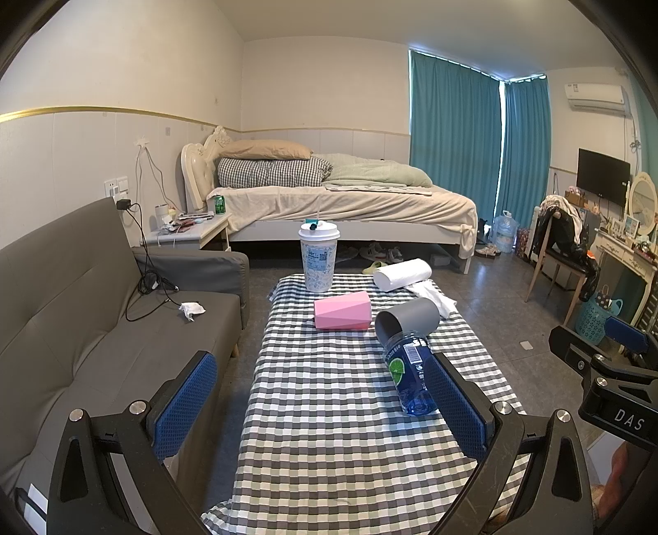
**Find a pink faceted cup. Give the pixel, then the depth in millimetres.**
(341, 315), 424 mm

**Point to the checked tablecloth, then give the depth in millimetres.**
(329, 432), 266 mm

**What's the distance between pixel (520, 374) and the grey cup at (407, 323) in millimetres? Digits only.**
1037

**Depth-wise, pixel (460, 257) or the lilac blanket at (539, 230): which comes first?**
Not in frame.

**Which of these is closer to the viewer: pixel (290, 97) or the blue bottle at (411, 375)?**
blue bottle at (411, 375)

